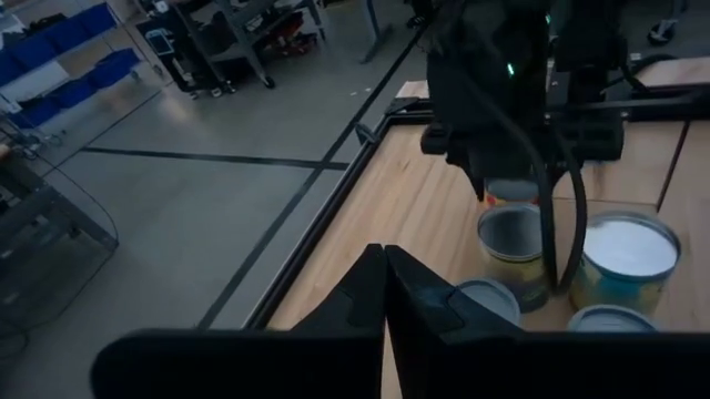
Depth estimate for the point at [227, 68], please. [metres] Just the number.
4.313
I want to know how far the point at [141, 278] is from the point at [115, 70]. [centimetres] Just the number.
419.1
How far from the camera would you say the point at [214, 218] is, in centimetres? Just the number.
246.0
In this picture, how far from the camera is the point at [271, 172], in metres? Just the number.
2.669
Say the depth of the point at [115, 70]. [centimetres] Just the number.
501.9
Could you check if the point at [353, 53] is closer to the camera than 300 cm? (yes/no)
no
